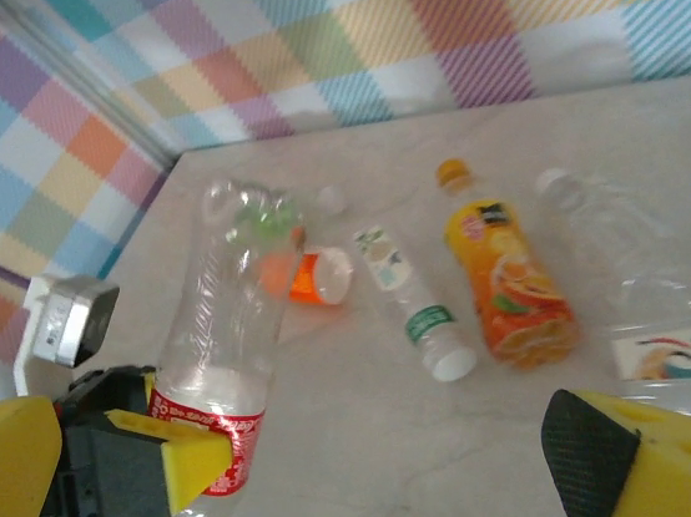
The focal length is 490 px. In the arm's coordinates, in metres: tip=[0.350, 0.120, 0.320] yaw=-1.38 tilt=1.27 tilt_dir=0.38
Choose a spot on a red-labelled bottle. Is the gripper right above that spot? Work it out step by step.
Red-labelled bottle: at (222, 333)
Spot straight below the gripper: below the picture
Offset right in the picture ≈ -0.099 m
Offset up in the picture ≈ 0.099 m
Picture right, in the arm's axes = (cos(yaw), sin(yaw)) = (cos(-1.38), sin(-1.38)) = (0.190, -0.982)
Picture up, in the arm's axes = (-sin(yaw), cos(yaw)) = (0.982, 0.190)
Move = offset right × picture right + offset up × picture up = -0.099 × (0.190, -0.982) + 0.099 × (0.982, 0.190) = (0.078, 0.116) m
Target = tip + move = (0.350, 0.120) + (0.078, 0.116) = (0.428, 0.236) m
Length of the move = √(0.078² + 0.116²) = 0.140 m
Lined up (within 0.02 m)? 0.140 ≥ 0.02, so no
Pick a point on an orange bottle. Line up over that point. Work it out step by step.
Orange bottle: at (505, 278)
Spot straight below the gripper: below the picture
Offset right in the picture ≈ 0.031 m
Offset up in the picture ≈ 0.185 m
Picture right, in the arm's axes = (cos(yaw), sin(yaw)) = (cos(-1.38), sin(-1.38)) = (0.190, -0.982)
Picture up, in the arm's axes = (-sin(yaw), cos(yaw)) = (0.982, 0.190)
Move = offset right × picture right + offset up × picture up = 0.031 × (0.190, -0.982) + 0.185 × (0.982, 0.190) = (0.188, 0.005) m
Target = tip + move = (0.350, 0.120) + (0.188, 0.005) = (0.538, 0.125) m
Length of the move = √(0.188² + 0.005²) = 0.188 m
Lined up before the move (within 0.02 m)? 0.188 ≥ 0.02, so no
